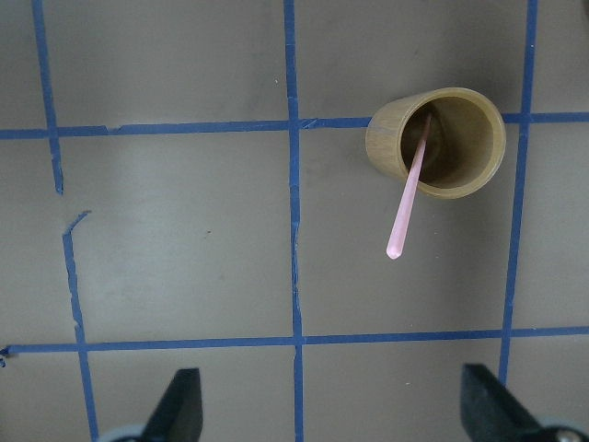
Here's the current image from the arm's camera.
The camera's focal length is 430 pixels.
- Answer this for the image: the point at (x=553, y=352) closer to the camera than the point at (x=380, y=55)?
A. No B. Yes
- A
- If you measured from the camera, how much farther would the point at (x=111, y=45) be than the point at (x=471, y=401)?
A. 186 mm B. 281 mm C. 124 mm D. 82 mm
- B
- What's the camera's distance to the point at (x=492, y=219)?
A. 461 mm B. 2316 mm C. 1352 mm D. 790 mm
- A
